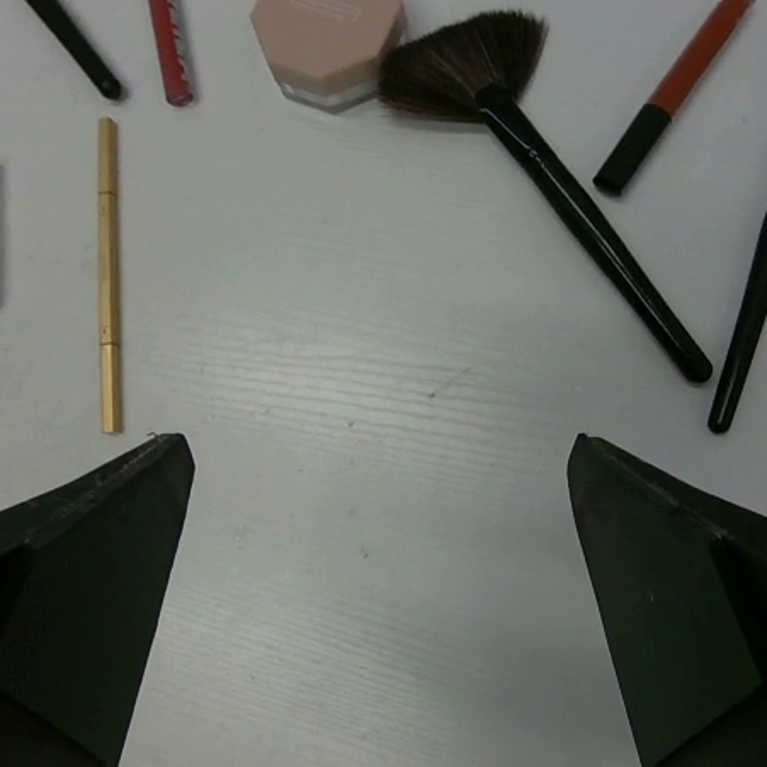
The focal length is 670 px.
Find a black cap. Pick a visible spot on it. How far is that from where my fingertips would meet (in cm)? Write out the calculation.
Where the fingertips would meet: at (375, 450), depth ~ 14.9 cm
Black cap: at (650, 121), depth ~ 26.9 cm
Ahead = object depth - fingertip depth = 26.9 - 14.9 = 12.0 cm
Right of the fingertips ~ 11.1 cm
Down from the fingertips ~ -11.6 cm
Distance = sqrt(ahead**2 + right**2 + down**2) = sqrt(12.0**2 + 11.1**2 + (-11.6)**2) = 20.0 cm
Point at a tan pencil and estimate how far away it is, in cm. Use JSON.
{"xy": [106, 128], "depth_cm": 31.9}
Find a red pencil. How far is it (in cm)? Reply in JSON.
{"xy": [170, 62], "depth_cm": 31.2}
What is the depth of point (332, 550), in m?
0.268
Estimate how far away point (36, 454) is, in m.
0.297
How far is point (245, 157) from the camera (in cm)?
30.8
